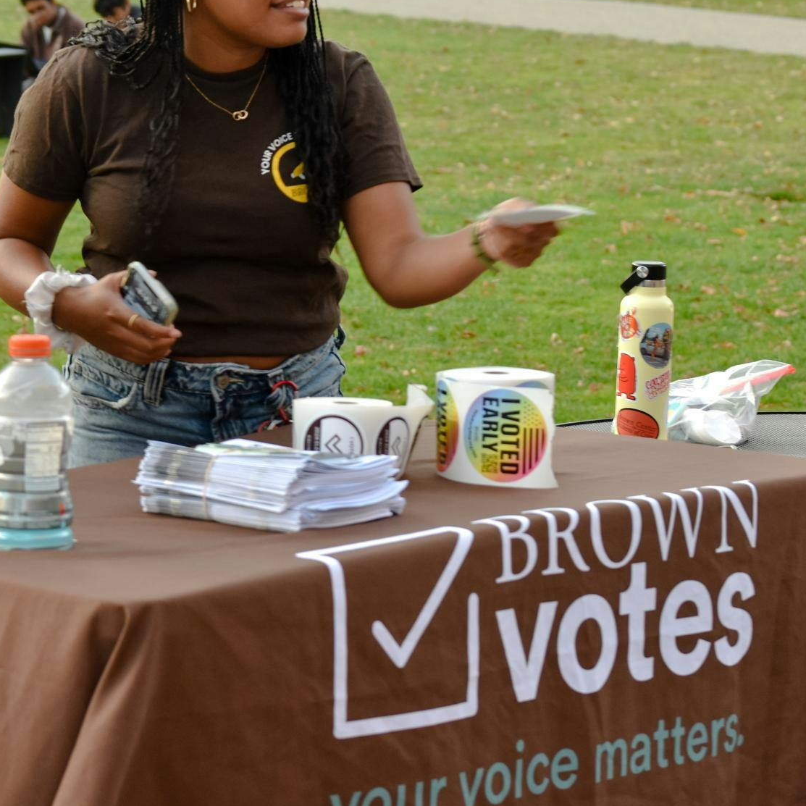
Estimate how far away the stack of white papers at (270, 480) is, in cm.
259.2
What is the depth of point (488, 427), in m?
2.832
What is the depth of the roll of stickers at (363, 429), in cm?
278.7
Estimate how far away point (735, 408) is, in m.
3.768
